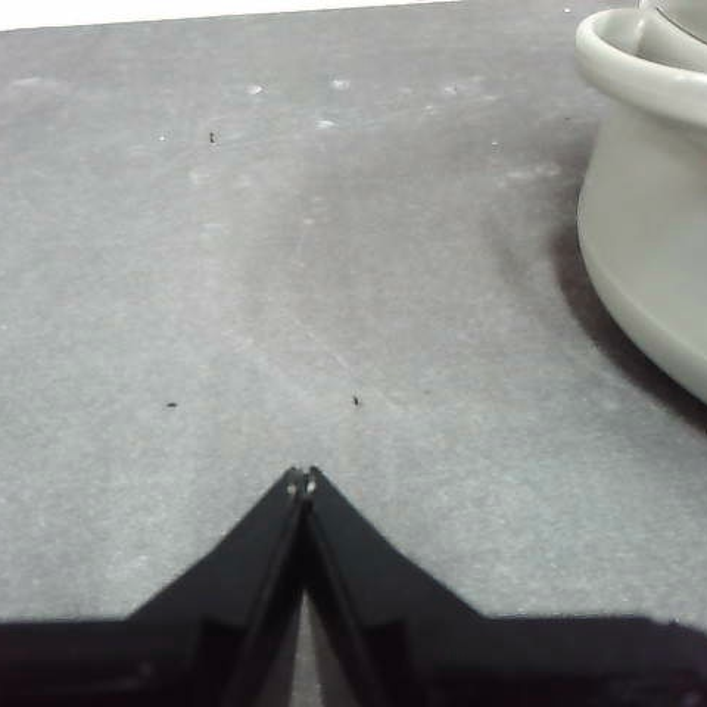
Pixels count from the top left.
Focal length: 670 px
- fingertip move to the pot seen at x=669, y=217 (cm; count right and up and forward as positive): (12, 4, 10)
